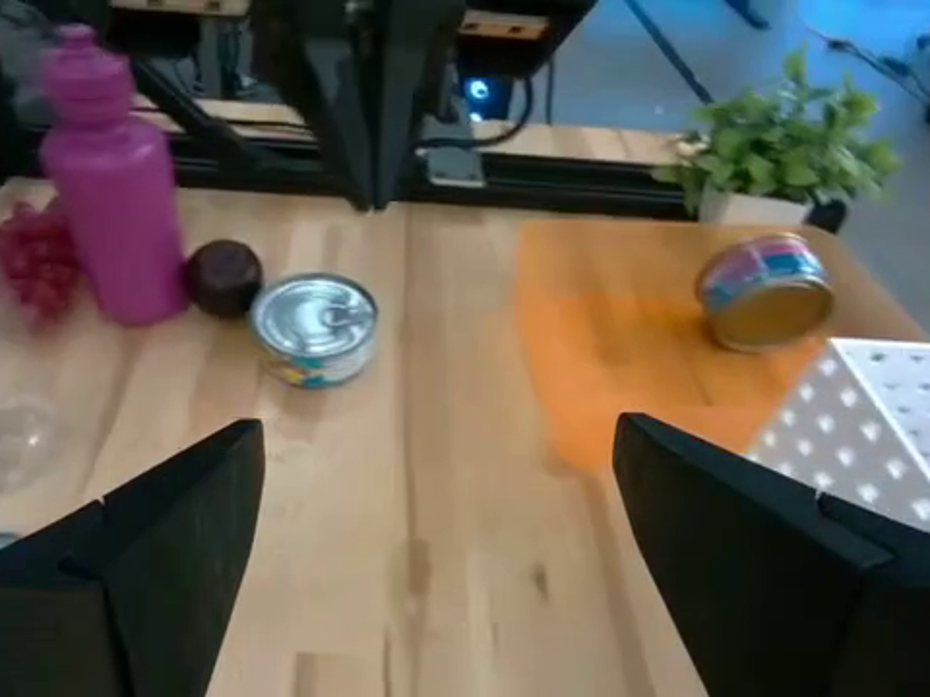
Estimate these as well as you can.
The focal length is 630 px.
If the gripper's lateral error is its position minus the dark round fruit at pixel (223, 273)'s, with rightward positive in the camera view, is that error negative or positive?
[1] positive
[2] negative
Answer:
[1] positive
Treating the picture as a map oriented with north at the top, which is further south: the dark round fruit at pixel (223, 273) or the pink bottle at pixel (107, 161)?
[1] the dark round fruit
[2] the pink bottle
Answer:
[1] the dark round fruit
To measure how far the dark round fruit at pixel (223, 273) is from the gripper, holding the tape's zero end at the dark round fruit at pixel (223, 273), which way would the tape run as seen from the camera, left or right?
[1] left
[2] right
Answer:
[2] right
